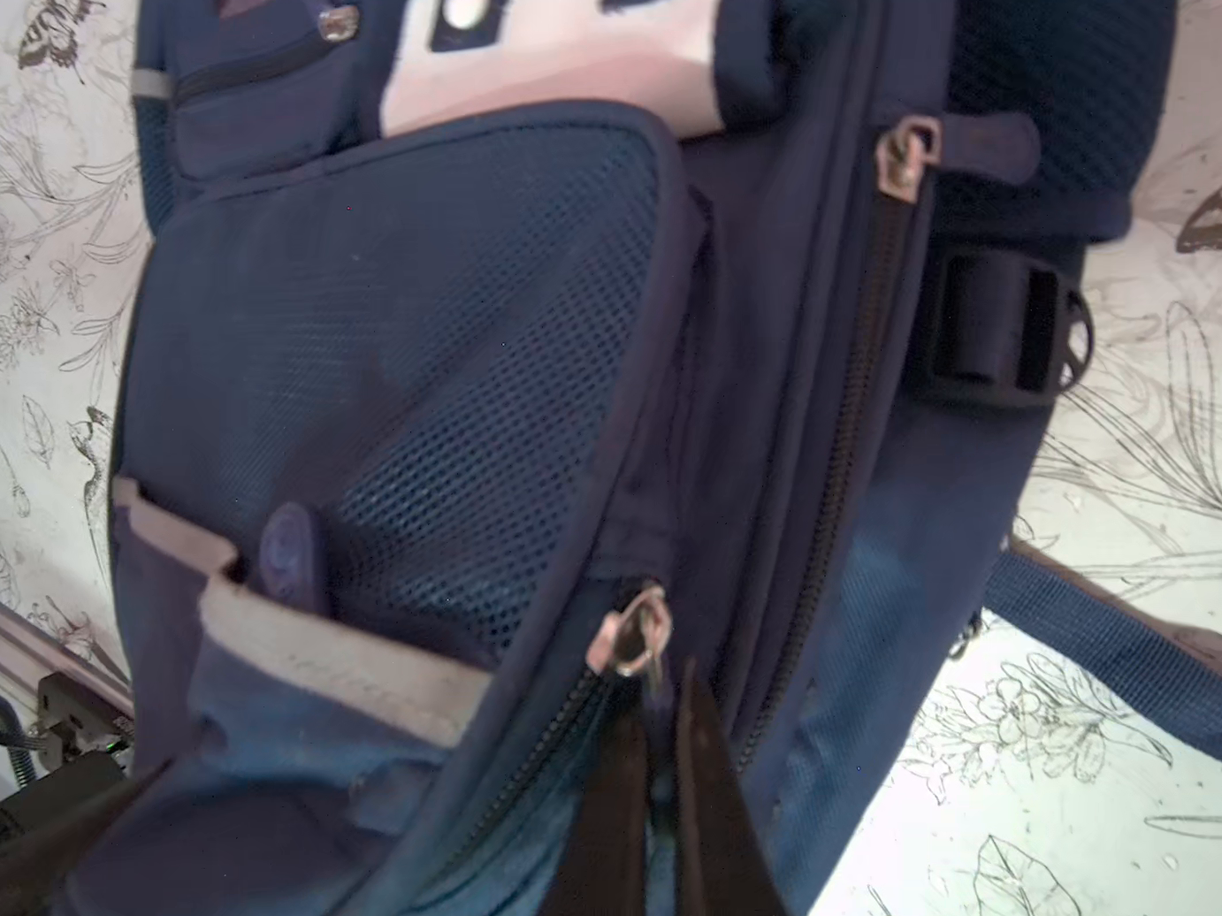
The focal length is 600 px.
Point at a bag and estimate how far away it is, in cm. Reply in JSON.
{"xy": [633, 187], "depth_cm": 9.9}
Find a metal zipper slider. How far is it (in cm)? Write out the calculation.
Location: (911, 146)
Edge pixels: (908, 115), (908, 202)
Span in pixels = 202 - 115 = 87 px
Physical span ≈ 1.4 cm
Depth = focal length * physical span / span in pixels = 600 * 1.4 / 87 = 9.7 cm
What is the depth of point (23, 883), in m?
0.11
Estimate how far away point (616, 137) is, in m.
0.10
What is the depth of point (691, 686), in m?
0.09
